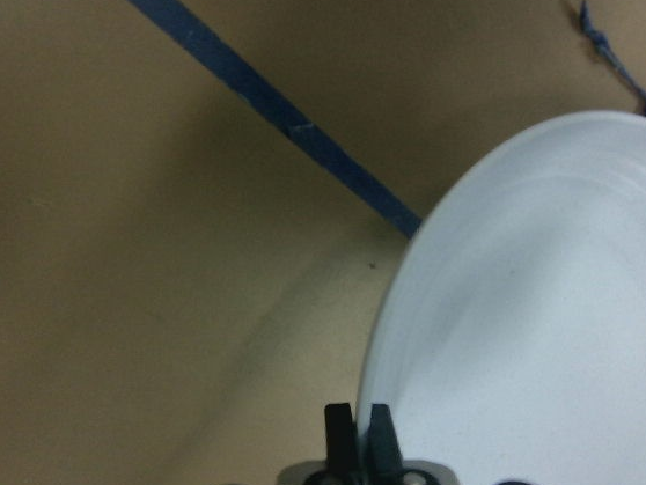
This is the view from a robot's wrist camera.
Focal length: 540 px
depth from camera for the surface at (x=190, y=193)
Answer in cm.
19.3
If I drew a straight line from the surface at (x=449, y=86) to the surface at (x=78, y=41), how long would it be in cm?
13.1
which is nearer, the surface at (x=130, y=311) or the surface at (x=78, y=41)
surface at (x=78, y=41)
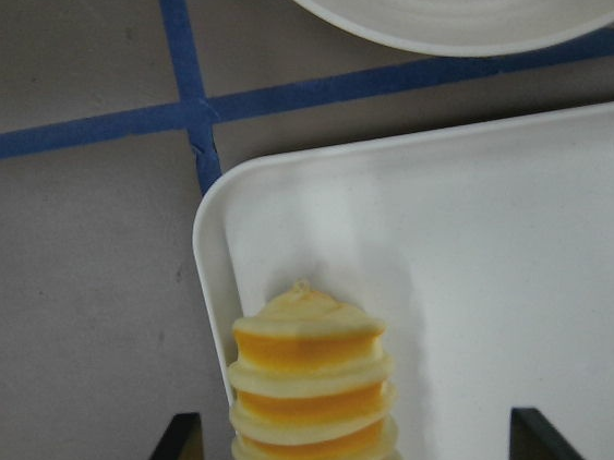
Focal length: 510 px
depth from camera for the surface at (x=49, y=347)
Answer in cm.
22.7
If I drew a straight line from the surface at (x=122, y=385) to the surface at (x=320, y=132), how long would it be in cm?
14.4
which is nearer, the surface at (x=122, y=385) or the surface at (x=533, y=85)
surface at (x=533, y=85)
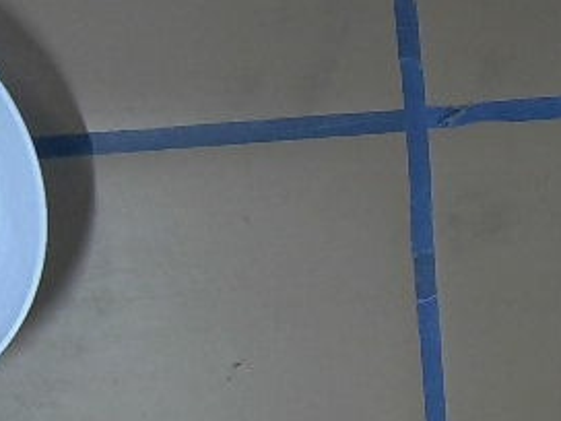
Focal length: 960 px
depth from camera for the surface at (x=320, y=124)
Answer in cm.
43.9
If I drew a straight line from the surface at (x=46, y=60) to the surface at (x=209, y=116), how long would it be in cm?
7.5
